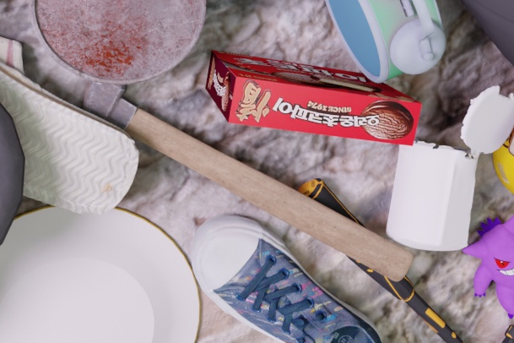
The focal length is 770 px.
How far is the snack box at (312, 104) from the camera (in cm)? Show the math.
Edges: (206, 83), (419, 115)
Physical size parallel to the image plane ~ 18.4 cm
Size in pixels = sqrt((419 - 206)**2 + (115 - 83)**2) = 215 px
Distance from the camera = focal length * physical size / size in pixels = 770 * 18.4 / 215 = 65.9 cm
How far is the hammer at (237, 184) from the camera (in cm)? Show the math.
Edges: (87, 88), (406, 272)
Physical size parallel to the image plane ~ 33.2 cm
Size in pixels = sqrt((406 - 87)**2 + (272 - 88)**2) = 368 px
Distance from the camera = focal length * physical size / size in pixels = 770 * 33.2 / 368 = 69.5 cm
